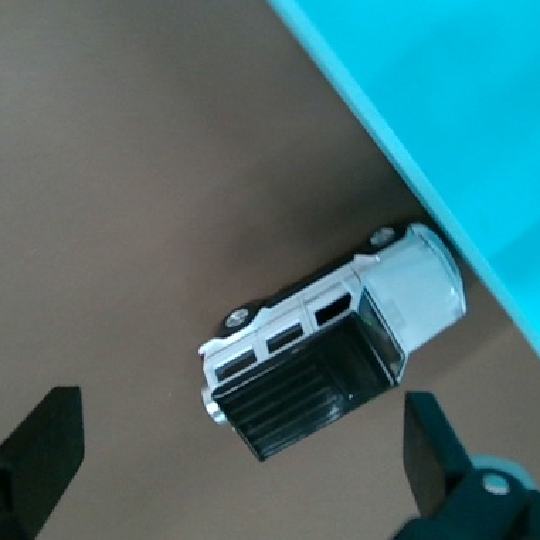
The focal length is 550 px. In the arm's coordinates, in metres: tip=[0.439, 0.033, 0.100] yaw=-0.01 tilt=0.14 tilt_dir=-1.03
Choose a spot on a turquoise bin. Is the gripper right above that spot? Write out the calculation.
Turquoise bin: at (522, 21)
Where the gripper would land: (243, 271)
Gap right in the picture ~ 0.132 m
Gap up in the picture ~ 0.116 m
Picture right, in the arm's axes = (cos(yaw), sin(yaw)) = (cos(-0.01), sin(-0.01)) = (1.000, -0.010)
Picture up, in the arm's axes = (-sin(yaw), cos(yaw)) = (0.010, 1.000)
Move = gap right * picture right + gap up * picture up = 0.132 * (1.000, -0.010) + 0.116 * (0.010, 1.000) = (0.133, 0.115) m
New position = tip + move = (0.439, 0.033) + (0.133, 0.115) = (0.572, 0.148) m
Distance to move = sqrt(0.133**2 + 0.115**2) = 0.176 m
Lined up (within 0.02 m)? 0.176 >= 0.02, so no
